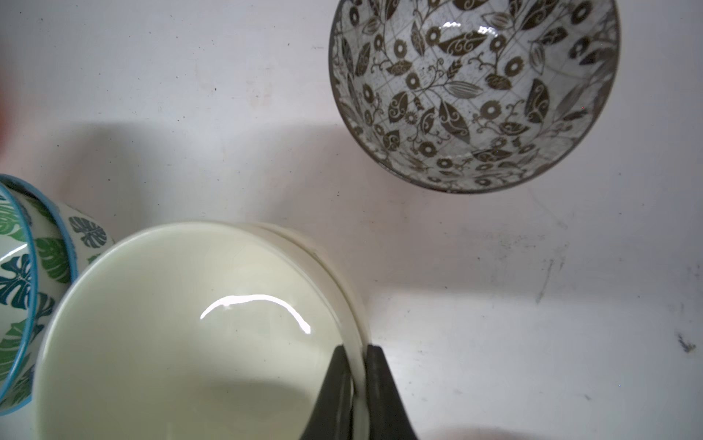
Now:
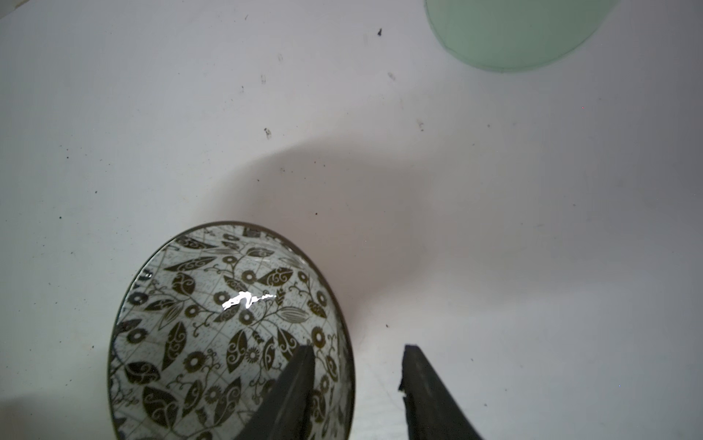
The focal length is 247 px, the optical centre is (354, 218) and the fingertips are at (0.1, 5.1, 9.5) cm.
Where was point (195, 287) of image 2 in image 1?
[393, 14]
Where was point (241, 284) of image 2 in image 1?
[421, 42]
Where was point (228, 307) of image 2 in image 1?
[400, 62]
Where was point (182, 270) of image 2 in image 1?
out of view
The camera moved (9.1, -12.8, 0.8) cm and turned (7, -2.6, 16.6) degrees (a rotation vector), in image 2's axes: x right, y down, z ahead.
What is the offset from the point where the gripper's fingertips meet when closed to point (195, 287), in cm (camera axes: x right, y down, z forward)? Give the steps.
In image 1: (393, 14)
Lens distortion: small
Corrected for the turn = (393, 14) rotated by (-7, 2.6, -16.6) degrees = (350, 56)
Parallax in y = 56 - 287 = -231 px
Pixels from centre = 56 - 218 = -162 px
Depth = (focal length * move down - pixels from centre * move ahead) / parallax = (247 * (-12.8) - (-162) * 0.8) / (-231) = (-3161.6 - (-129.6)) / (-231) = -3032 / (-231) = 13.1 cm
Right of the camera ~ -8.5 cm
Down from the camera ~ 3.4 cm
Offset = (right, down, depth) - fingertips = (-8.5, 3.4, 13.1) - (0.1, 5.1, 9.5) = (-8.6, -1.7, 3.6) cm
Is that point where the fingertips would close? no
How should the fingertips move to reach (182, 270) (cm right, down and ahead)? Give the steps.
In image 1: out of view, so can't triangulate
Estimated depth ~ 12.8 cm
Right of the camera ~ -8.9 cm
Down from the camera ~ 2.5 cm
Offset = (right, down, depth) - fingertips = (-8.9, 2.5, 12.8) - (0.1, 5.1, 9.5) = (-9.0, -2.6, 3.3) cm
Is that point where the fingertips would close? no
